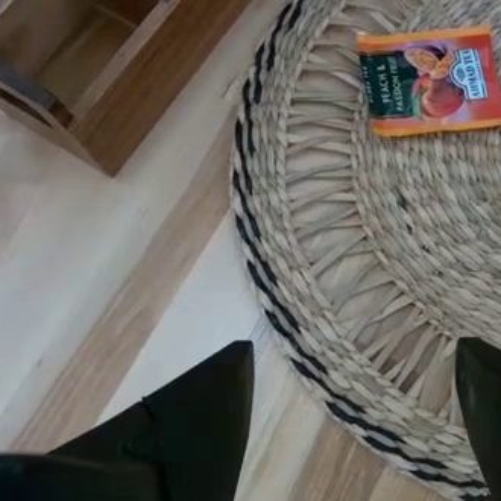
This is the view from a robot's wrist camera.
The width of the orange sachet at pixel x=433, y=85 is 7.2 centimeters.
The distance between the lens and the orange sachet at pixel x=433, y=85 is 26.6 centimeters.
